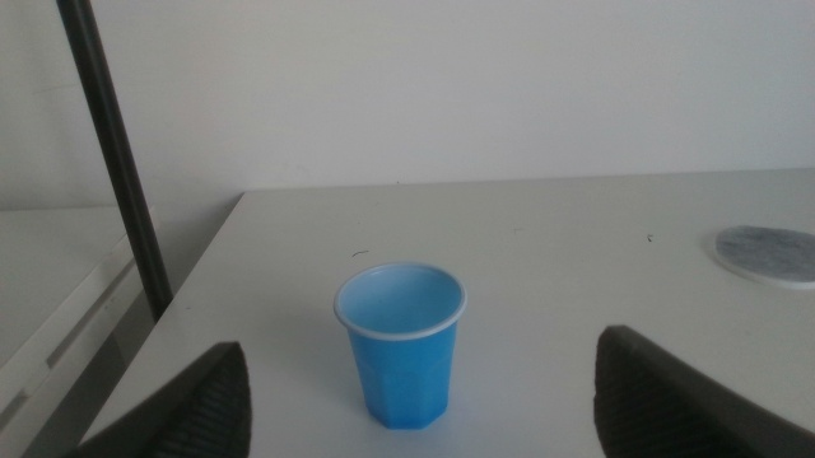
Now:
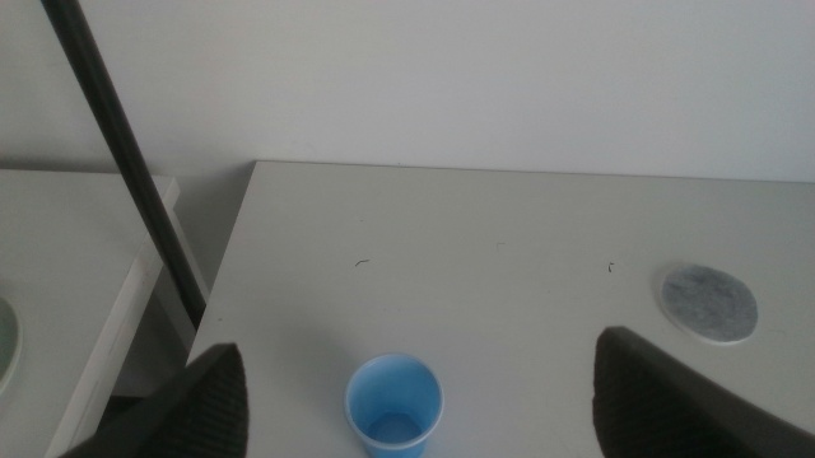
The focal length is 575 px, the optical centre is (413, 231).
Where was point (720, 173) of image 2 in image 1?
[745, 170]
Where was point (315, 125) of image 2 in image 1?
[307, 140]
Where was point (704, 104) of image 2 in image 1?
[711, 83]
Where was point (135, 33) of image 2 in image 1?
[126, 42]
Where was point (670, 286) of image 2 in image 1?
[724, 244]
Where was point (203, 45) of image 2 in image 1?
[193, 51]
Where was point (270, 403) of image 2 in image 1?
hidden
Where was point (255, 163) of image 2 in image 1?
[242, 194]
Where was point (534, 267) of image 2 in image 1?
[560, 244]
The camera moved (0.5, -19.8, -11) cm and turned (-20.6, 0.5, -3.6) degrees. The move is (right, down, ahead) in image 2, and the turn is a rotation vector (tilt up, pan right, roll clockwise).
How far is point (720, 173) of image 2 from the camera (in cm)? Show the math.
Match in image 1: (745, 170)
Lens distortion: small
Without the rotation = (745, 170) rotated by (20.6, -0.5, 3.6) degrees = (783, -32)
Disparity in y = -32 − 173 = -205 px
Pixels from centre = -32 − 231 = -263 px
Depth = (focal length × move down − pixels from centre × move ahead) ÷ disparity = (575 × (-19.8) − (-263) × (-11)) ÷ (-205) = (-11385 − 2893) ÷ (-205) = -14278 ÷ (-205) = 69.6 cm
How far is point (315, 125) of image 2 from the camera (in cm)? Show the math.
Match in image 1: (307, 140)
Lens distortion: small
Without the rotation = (307, 140) rotated by (20.6, -0.5, 3.6) degrees = (301, -104)
Disparity in y = -104 − 125 = -229 px
Pixels from centre = -104 − 231 = -335 px
Depth = (focal length × move down − pixels from centre × move ahead) ÷ disparity = (575 × (-19.8) − (-335) × (-11)) ÷ (-229) = (-11385 − 3685) ÷ (-229) = -15070 ÷ (-229) = 65.8 cm
